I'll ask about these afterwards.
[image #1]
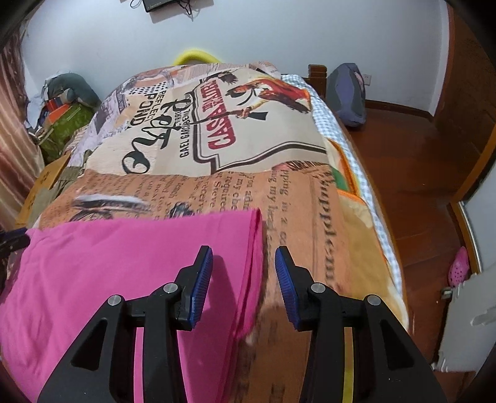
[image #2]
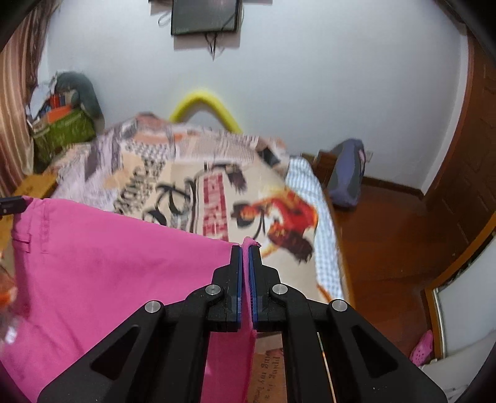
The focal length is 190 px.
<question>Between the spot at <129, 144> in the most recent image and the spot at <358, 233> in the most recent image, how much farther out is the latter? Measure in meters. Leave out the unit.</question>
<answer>0.545</answer>
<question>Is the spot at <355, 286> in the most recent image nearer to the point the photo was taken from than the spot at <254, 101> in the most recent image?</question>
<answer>Yes.</answer>
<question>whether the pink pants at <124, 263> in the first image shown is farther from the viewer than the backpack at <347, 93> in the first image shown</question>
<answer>No.</answer>
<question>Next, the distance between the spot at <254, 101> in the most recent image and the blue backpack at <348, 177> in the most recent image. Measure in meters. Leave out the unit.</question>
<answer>0.768</answer>
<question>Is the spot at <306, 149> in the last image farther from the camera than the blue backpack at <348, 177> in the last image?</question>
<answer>Yes.</answer>
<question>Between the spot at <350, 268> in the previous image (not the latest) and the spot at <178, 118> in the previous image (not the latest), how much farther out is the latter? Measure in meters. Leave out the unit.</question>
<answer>0.175</answer>
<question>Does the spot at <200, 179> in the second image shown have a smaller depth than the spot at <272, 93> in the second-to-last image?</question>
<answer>No.</answer>
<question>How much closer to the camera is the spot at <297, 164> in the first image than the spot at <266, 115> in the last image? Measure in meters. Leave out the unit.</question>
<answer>0.982</answer>
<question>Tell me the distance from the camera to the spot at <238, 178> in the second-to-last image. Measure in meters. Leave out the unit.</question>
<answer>0.191</answer>
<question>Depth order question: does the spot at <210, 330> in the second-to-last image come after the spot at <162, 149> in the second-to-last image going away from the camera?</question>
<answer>No.</answer>
